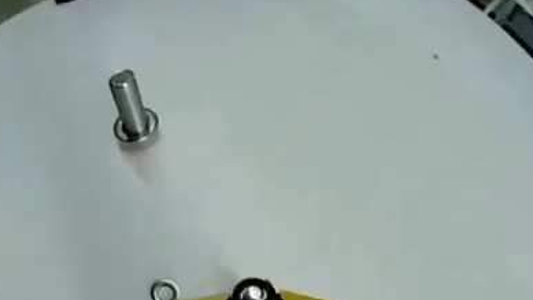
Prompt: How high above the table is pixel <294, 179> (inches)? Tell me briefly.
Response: Its height is 0.0 in.

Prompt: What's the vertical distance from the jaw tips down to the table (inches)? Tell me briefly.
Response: The drop is 2.3 in.

